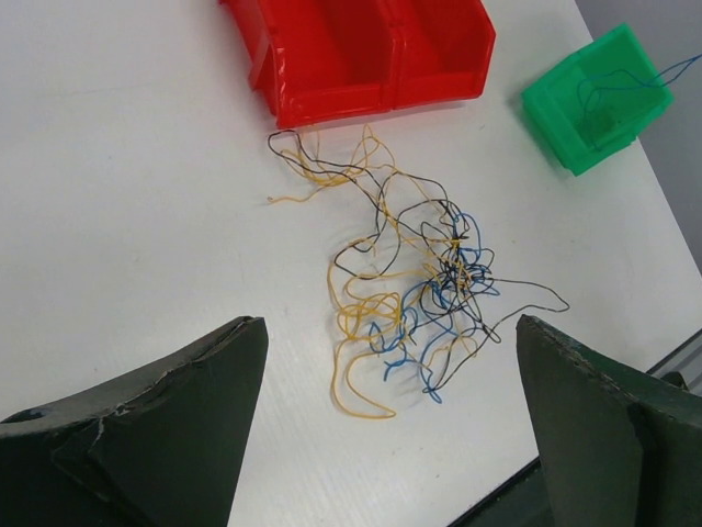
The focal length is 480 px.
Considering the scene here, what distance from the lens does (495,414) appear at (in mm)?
456

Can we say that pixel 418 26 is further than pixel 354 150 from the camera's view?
Yes

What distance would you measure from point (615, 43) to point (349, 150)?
40.8 centimetres

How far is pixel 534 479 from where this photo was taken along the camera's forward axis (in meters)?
0.457

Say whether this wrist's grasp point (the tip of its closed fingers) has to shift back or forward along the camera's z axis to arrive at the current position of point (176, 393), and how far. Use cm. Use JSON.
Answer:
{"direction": "back", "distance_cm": 5.6}

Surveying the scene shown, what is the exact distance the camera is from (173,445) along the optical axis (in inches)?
3.63

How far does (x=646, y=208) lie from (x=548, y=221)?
19.5 cm

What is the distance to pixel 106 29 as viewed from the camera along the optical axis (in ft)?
1.359

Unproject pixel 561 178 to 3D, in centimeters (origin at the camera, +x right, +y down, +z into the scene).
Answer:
(26.0, -10.6, 57.2)

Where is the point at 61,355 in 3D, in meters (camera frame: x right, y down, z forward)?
(-0.198, 0.063, 0.345)

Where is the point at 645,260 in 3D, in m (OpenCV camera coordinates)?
(0.389, -0.004, 0.597)

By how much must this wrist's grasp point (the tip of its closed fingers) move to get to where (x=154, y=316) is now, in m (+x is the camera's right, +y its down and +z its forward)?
(-0.158, 0.020, 0.222)

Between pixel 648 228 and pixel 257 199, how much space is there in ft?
1.717

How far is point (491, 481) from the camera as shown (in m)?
0.438

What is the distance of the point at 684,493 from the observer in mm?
59

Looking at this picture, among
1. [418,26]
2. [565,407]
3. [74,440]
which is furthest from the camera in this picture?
[418,26]

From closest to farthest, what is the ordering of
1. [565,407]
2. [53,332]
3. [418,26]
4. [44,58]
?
[565,407] → [53,332] → [44,58] → [418,26]

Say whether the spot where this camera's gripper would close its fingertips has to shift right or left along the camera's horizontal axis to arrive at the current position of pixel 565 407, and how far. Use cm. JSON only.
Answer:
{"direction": "right", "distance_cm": 3.7}

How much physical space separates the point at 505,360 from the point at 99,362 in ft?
1.173

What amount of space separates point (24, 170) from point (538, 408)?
1.279 ft

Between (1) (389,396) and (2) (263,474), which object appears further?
(1) (389,396)

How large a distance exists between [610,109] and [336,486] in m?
0.604

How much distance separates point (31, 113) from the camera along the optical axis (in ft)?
1.241

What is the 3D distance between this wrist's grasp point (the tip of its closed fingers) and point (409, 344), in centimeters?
30.0

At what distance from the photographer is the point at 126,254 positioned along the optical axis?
375mm

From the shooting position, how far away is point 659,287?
1.958ft

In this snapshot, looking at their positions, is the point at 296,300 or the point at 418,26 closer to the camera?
the point at 296,300
